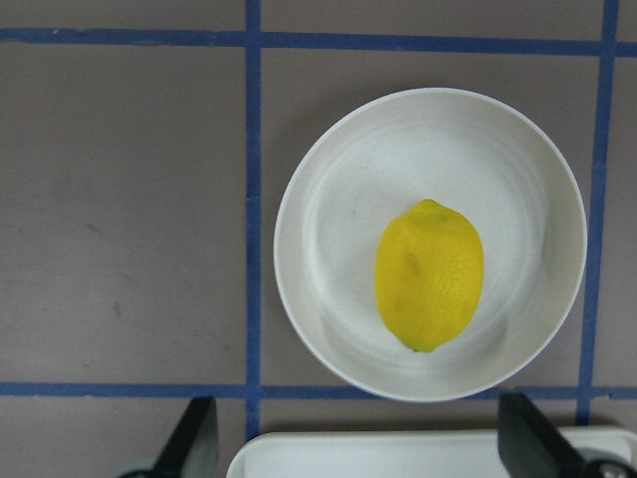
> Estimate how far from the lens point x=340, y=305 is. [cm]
31.7
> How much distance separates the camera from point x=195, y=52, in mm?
298
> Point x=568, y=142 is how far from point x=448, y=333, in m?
0.158
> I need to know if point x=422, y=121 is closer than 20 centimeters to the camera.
No.
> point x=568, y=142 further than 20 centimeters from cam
Yes.
